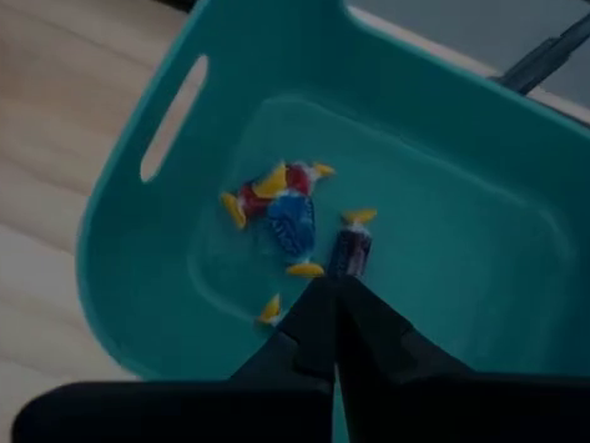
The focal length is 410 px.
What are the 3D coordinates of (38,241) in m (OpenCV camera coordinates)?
(-0.119, 0.009, 0.183)

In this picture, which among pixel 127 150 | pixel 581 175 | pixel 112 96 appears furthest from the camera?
pixel 112 96

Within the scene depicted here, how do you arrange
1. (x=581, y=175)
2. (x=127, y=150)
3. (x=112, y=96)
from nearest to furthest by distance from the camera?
(x=127, y=150) < (x=581, y=175) < (x=112, y=96)

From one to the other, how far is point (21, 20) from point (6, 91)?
3.8 cm

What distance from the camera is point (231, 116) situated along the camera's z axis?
0.180 meters

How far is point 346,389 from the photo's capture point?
0.084 m

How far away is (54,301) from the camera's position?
18.0 cm

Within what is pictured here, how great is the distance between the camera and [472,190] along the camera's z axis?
0.203m

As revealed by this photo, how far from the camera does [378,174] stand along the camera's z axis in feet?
0.655

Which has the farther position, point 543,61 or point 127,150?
point 543,61

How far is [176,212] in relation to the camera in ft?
0.544

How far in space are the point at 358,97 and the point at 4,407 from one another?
212 millimetres

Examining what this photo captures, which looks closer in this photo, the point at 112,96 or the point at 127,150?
the point at 127,150

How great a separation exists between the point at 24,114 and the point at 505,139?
0.223 meters

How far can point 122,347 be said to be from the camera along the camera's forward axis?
0.107 m

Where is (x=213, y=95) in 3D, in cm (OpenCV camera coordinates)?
(-3.1, -4.8, 15.3)

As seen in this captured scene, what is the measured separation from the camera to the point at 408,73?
6.60 inches

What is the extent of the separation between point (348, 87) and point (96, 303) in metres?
0.141

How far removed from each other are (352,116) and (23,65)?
0.163 metres

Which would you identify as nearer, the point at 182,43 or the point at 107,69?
the point at 182,43

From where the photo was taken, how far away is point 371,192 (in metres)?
0.198

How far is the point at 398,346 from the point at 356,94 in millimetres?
147

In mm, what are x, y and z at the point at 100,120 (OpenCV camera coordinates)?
(-95, -49, 194)
